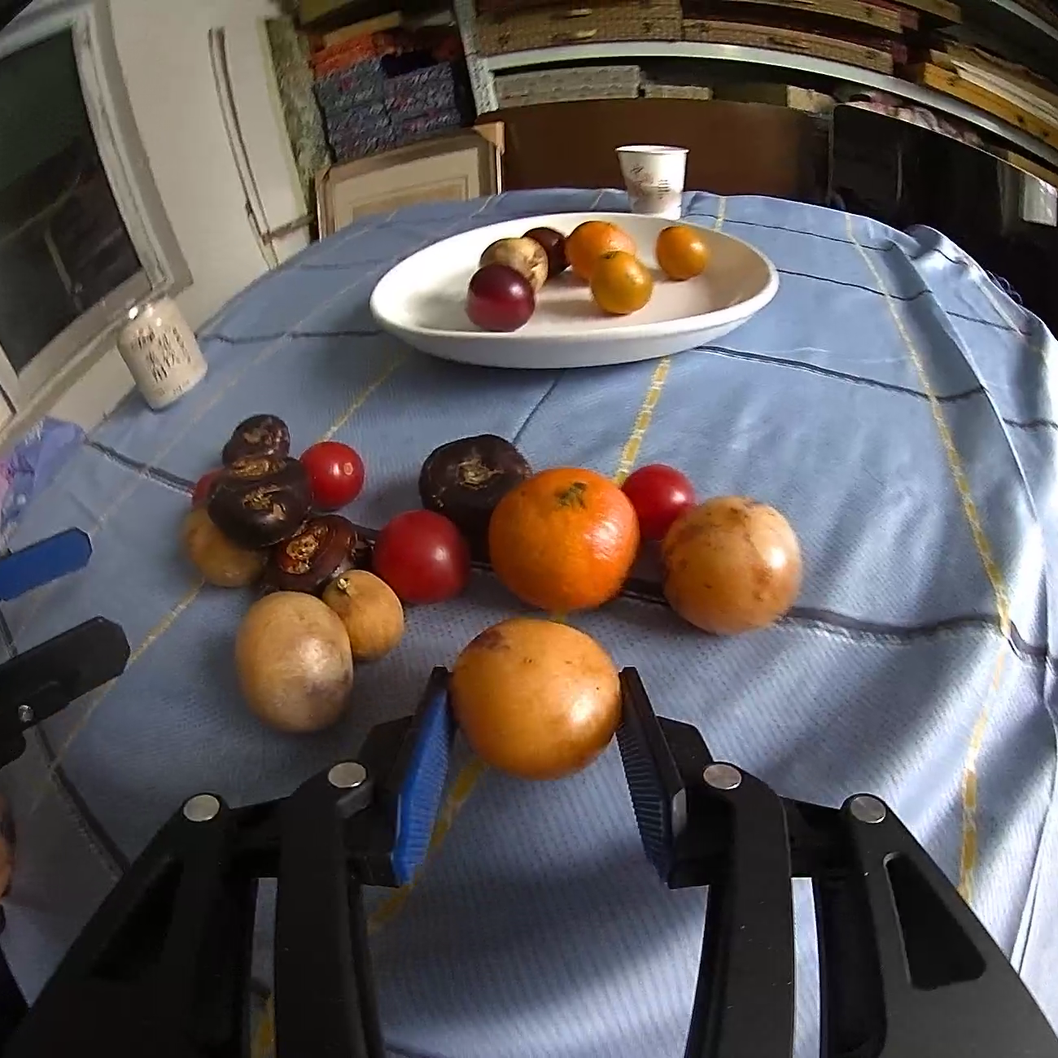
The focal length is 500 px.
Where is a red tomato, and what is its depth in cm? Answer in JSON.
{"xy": [419, 556], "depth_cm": 15.5}
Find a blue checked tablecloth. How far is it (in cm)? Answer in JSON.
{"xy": [859, 455], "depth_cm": 19.0}
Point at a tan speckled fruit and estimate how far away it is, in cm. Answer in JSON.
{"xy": [732, 565], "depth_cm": 13.0}
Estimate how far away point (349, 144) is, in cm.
117.8
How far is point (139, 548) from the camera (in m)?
0.22
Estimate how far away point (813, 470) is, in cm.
18.8
